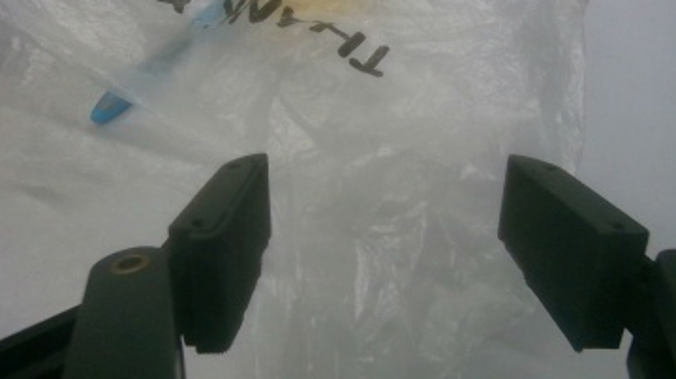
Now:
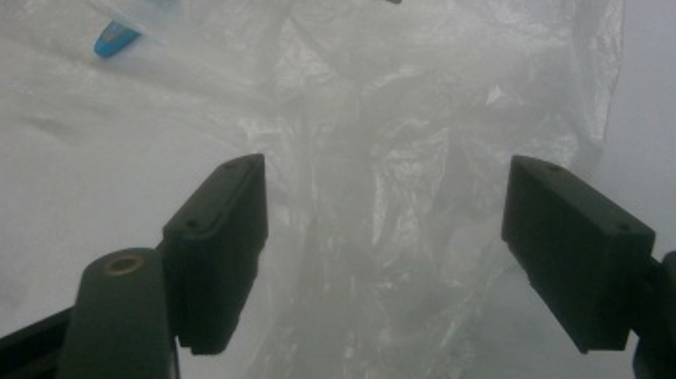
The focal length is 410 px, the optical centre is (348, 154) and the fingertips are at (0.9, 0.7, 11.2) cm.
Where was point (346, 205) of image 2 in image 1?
[329, 282]
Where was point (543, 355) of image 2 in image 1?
out of view
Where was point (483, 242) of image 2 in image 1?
[460, 315]
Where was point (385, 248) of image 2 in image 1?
[367, 322]
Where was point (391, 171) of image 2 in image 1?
[372, 246]
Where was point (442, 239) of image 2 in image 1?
[421, 312]
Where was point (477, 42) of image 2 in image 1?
[453, 114]
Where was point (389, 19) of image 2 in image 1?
[371, 93]
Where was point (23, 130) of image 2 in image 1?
[17, 198]
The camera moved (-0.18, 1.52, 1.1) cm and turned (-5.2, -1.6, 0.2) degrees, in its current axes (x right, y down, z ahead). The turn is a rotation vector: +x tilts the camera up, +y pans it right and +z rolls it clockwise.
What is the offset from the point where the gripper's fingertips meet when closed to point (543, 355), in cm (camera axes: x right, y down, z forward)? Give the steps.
Match in image 1: out of view, so can't triangulate
Depth ~ 13.1 cm
Right of the camera = (x - centre x) * depth / focal length = (543 - 348) * 13.1 / 410 = 6.2 cm
Down from the camera = (y - centre y) * depth / focal length = (355 - 154) * 13.1 / 410 = 6.4 cm
Offset = (right, down, depth) - fingertips = (6.2, 6.4, 13.1) - (0.9, 0.7, 11.2) = (5.3, 5.7, 1.9) cm
If I closed now, would that point be between the fingertips? no
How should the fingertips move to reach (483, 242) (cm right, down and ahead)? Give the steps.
Match in image 1: (460, 315)
Lens distortion: small
With the camera's turn undone = (460, 315) rotated by (5.2, 1.6, -0.2) degrees = (469, 274)
Parallax in y = 274 - 242 = 32 px
Pixels from centre = 274 - 154 = 120 px
Depth = (focal length * move down - pixels from centre * move ahead) / parallax = (410 * 1.52 - 120 * 1.1) / 32 = (623.2 - 132) / 32 = 491.2 / 32 = 15.3 cm
Right of the camera = (x - centre x) * depth / focal length = (483 - 348) * 15.3 / 410 = 5.0 cm
Down from the camera = (y - centre y) * depth / focal length = (242 - 154) * 15.3 / 410 = 3.3 cm
Offset = (right, down, depth) - fingertips = (5.0, 3.3, 15.3) - (0.9, 0.7, 11.2) = (4.1, 2.6, 4.1) cm
If I closed now, would that point be between the fingertips? no
